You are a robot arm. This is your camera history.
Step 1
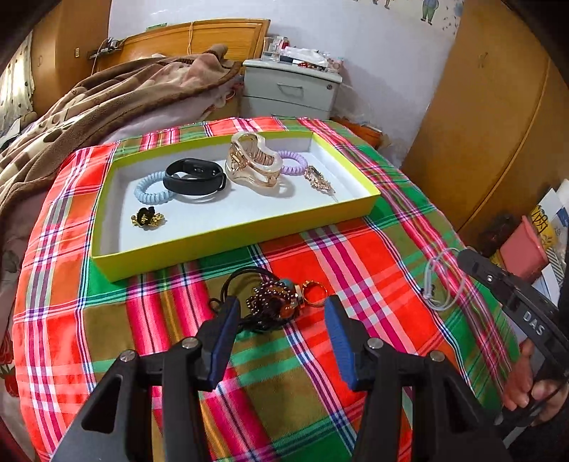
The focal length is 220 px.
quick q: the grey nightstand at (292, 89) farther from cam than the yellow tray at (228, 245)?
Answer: yes
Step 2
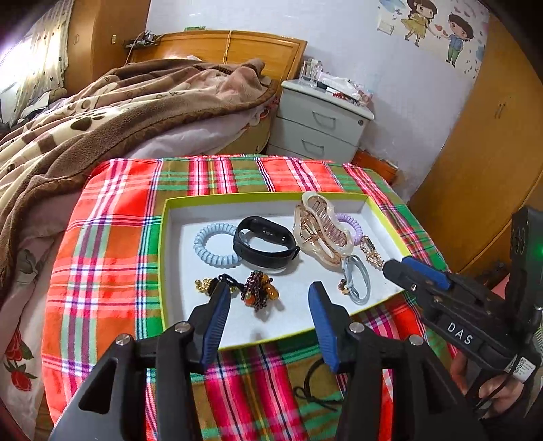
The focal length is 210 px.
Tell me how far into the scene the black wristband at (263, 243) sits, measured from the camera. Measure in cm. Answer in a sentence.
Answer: From the lens, the black wristband at (263, 243) is about 22.7cm away.
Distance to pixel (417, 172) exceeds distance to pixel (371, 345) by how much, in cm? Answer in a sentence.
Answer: With pixel (371, 345) set to zero depth, pixel (417, 172) sits at 106.1cm.
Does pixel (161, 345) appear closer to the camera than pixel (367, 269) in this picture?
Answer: yes
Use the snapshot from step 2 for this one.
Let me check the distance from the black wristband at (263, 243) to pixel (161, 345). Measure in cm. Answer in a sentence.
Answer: As the crow flies, the black wristband at (263, 243) to pixel (161, 345) is 17.0cm.
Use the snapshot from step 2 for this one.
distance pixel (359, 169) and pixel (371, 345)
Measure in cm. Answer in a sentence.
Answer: Between pixel (359, 169) and pixel (371, 345), the distance is 43.1cm.
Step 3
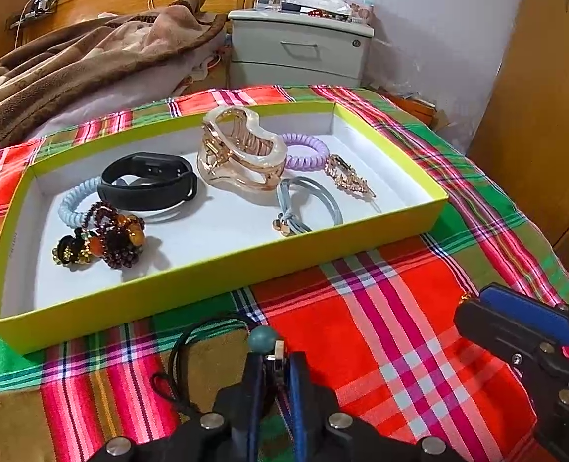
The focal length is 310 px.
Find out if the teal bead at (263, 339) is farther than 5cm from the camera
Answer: yes
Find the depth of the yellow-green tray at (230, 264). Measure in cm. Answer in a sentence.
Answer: The depth at the yellow-green tray at (230, 264) is 13.4cm.
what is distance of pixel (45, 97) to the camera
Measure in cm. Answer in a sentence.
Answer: The range from the camera to pixel (45, 97) is 37.9cm.
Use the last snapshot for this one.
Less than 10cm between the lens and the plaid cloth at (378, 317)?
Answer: no
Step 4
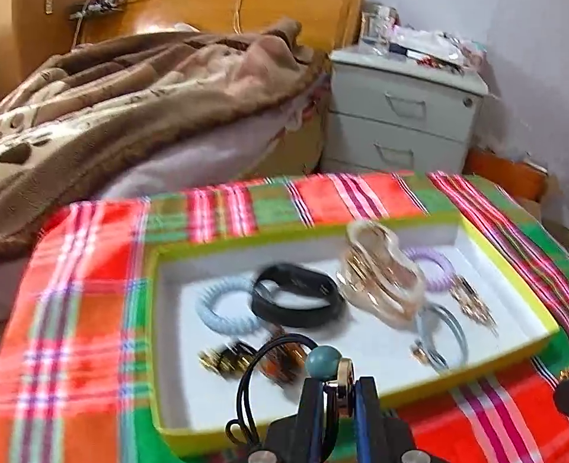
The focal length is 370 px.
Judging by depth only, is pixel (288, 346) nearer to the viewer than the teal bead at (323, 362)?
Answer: no
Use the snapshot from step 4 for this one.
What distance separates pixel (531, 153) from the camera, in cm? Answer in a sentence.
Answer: The z-distance from the camera to pixel (531, 153) is 113.1cm.
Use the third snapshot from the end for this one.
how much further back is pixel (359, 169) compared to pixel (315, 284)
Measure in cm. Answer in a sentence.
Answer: The difference in camera distance, pixel (359, 169) minus pixel (315, 284), is 30.2cm.
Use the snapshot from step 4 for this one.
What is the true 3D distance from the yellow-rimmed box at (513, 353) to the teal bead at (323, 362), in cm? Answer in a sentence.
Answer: A straight line from the yellow-rimmed box at (513, 353) to the teal bead at (323, 362) would be 16.7cm long.
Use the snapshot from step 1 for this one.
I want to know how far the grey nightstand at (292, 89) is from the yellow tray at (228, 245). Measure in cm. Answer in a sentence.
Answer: From the grey nightstand at (292, 89) to the yellow tray at (228, 245) it is 84.4cm.
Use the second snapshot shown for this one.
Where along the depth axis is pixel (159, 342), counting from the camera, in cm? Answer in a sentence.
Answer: Pixel (159, 342) sits 6.5cm from the camera.
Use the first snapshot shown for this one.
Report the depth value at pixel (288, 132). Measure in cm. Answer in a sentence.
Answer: As far as I can tell, pixel (288, 132) is 27.9cm from the camera.
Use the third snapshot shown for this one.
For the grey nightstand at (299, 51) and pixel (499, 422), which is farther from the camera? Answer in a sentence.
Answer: Of the grey nightstand at (299, 51) and pixel (499, 422), the one sitting further away is the grey nightstand at (299, 51).
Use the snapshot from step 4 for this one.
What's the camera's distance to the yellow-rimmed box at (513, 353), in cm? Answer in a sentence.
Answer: The depth at the yellow-rimmed box at (513, 353) is 20.1cm.
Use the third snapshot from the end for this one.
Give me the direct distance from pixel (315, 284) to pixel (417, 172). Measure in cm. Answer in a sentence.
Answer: Pixel (315, 284) and pixel (417, 172) sit about 148.5cm from each other.
